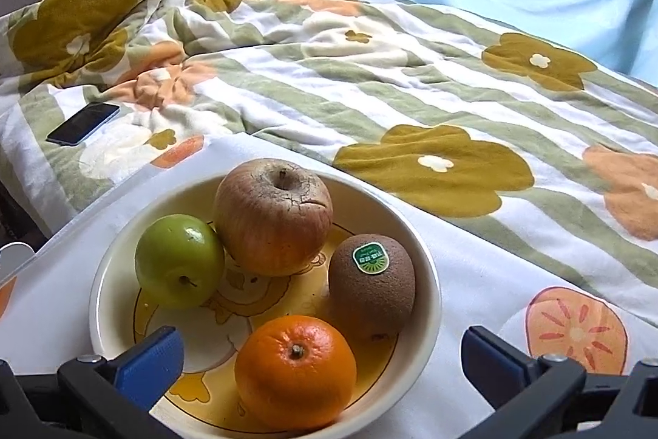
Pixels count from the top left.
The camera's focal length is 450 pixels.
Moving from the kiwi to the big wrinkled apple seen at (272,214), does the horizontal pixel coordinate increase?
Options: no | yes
no
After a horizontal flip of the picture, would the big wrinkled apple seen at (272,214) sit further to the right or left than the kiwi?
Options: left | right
right
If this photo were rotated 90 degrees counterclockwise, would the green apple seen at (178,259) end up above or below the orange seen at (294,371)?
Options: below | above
below
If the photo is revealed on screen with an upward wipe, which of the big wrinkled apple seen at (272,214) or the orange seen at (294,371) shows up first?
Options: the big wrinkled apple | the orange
the orange
